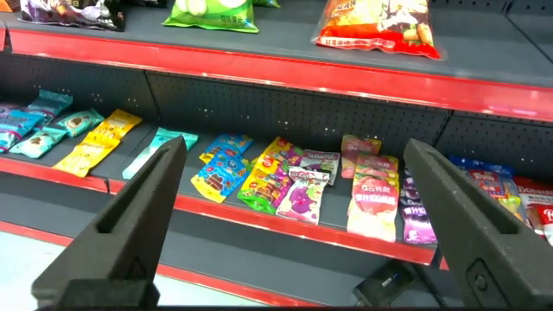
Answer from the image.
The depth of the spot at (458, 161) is 75.6 cm.
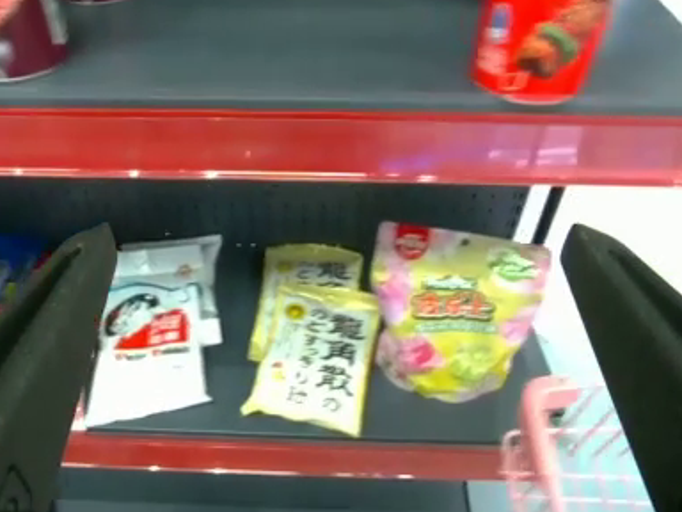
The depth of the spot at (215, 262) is 81.0 cm.
